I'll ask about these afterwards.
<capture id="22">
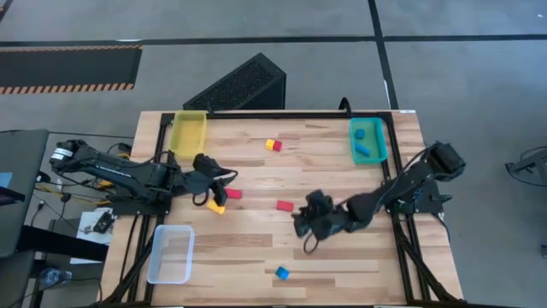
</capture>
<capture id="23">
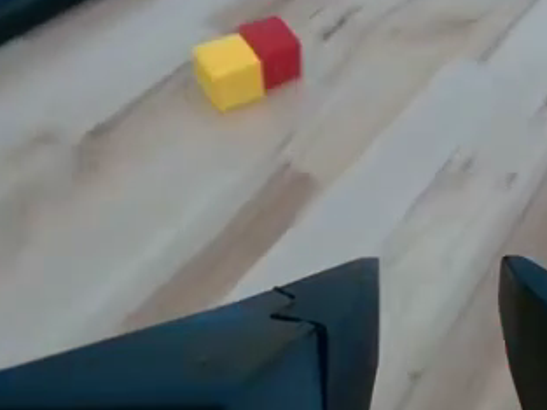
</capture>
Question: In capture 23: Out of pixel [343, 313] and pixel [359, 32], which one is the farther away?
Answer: pixel [359, 32]

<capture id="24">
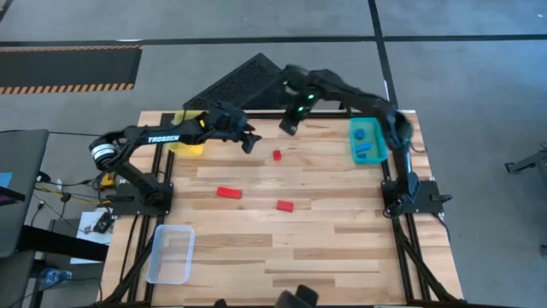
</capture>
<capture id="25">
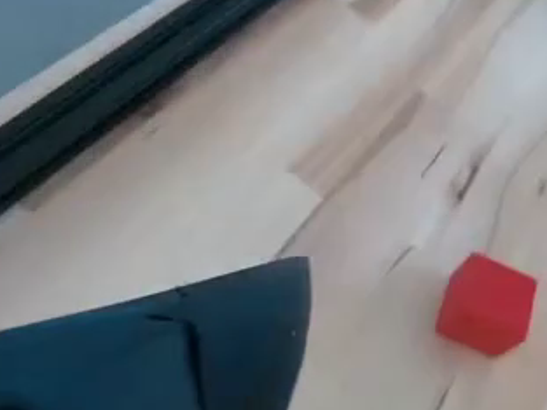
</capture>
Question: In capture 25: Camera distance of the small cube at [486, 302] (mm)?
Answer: 222

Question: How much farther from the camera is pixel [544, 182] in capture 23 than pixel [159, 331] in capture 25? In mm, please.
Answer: 251

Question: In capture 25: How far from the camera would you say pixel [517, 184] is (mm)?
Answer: 284

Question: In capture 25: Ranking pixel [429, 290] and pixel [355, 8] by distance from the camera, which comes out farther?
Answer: pixel [355, 8]

